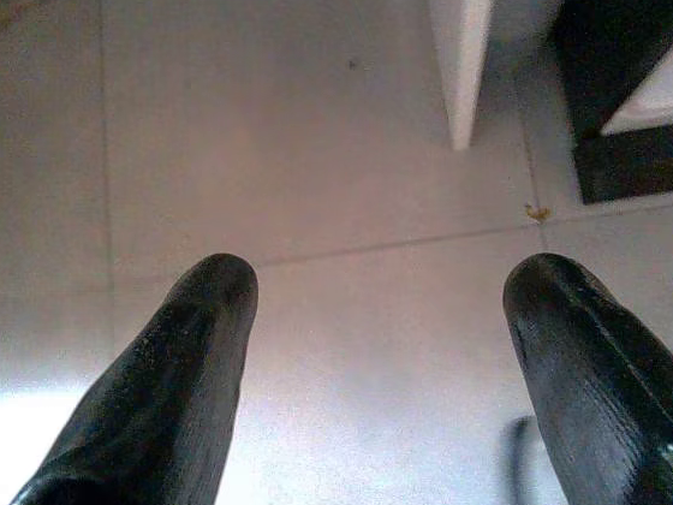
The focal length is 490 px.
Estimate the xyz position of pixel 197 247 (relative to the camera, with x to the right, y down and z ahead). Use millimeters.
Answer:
(-187, -8, 663)

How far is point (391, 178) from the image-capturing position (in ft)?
2.01

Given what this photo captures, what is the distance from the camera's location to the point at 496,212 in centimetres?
58.0

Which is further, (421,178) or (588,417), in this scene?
(421,178)

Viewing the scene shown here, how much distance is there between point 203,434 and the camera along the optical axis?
0.07 m

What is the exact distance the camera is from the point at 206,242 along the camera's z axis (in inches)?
26.02

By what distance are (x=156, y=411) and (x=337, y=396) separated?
1.817 ft

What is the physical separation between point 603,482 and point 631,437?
0.034ft

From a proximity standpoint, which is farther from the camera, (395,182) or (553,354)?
(395,182)

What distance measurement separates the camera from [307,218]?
63.1 cm

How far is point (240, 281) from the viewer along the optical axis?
0.313 feet

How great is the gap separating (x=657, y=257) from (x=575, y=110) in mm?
190

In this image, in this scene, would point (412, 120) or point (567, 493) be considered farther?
point (412, 120)

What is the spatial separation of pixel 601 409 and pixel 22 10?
106.5cm

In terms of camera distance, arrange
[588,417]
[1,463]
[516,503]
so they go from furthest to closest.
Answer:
[1,463], [516,503], [588,417]

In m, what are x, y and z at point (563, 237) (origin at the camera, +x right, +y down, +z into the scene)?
(0.263, -0.018, 0.560)

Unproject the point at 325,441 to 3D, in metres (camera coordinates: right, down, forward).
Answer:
(-0.014, 0.227, 0.587)

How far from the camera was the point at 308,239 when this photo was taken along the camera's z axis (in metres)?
0.63

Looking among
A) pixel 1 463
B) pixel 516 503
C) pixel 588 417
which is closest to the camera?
pixel 588 417

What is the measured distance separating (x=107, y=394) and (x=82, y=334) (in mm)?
723

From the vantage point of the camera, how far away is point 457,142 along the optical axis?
0.58 m

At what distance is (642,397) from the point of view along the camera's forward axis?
0.197 ft

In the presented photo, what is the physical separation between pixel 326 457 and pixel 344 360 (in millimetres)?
117
